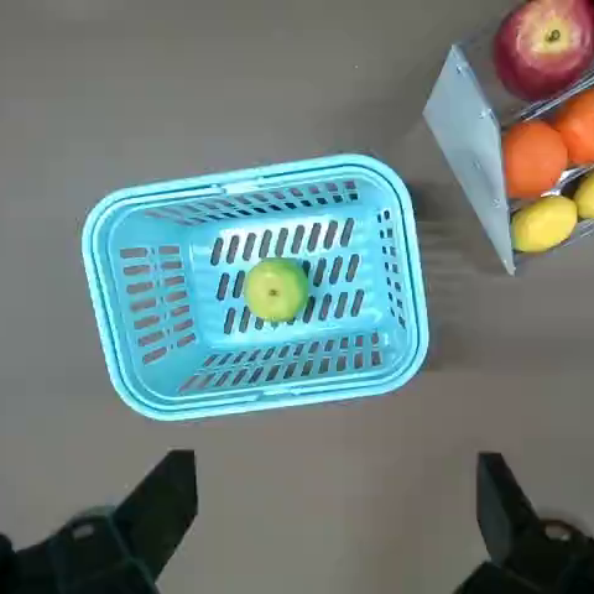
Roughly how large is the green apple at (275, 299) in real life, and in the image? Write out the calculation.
Actual size ≈ 8.0 cm
Edges: (275, 258), (275, 323)
Size in pixels = 323 - 258 = 65 px
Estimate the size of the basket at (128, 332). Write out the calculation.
Actual size ≈ 32.1 cm
Edges: (96, 313), (420, 265)
Size in pixels = √((420 - 96)² + (313 - 265)²) = 328 px
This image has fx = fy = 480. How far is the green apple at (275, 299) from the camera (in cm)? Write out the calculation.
Depth = focal length · actual size / size in pixels = 480 · 8.0 / 65 = 59.1 cm
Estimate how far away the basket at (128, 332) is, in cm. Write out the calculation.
Depth = focal length · actual size / size in pixels = 480 · 32.1 / 328 = 47.0 cm
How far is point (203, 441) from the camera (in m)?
0.669
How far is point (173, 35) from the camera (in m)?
0.603
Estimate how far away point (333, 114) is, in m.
0.612
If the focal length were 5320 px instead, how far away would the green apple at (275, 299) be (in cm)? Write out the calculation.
Depth = focal length · actual size / size in pixels = 5320 · 8.0 / 65 = 654.8 cm
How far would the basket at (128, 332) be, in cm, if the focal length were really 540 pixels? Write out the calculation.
Depth = focal length · actual size / size in pixels = 540 · 32.1 / 328 = 52.8 cm
